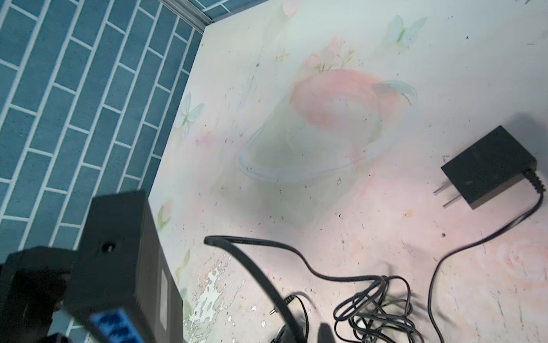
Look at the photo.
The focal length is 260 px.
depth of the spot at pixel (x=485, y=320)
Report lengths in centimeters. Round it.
17 centimeters
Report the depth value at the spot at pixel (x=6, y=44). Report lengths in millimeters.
537 millimeters
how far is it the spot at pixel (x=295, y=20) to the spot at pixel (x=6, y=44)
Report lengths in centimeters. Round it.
51 centimeters
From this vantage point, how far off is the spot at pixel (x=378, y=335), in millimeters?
214 millimeters
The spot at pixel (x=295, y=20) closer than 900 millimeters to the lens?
Yes
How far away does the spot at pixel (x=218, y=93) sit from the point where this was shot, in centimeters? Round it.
55 centimeters
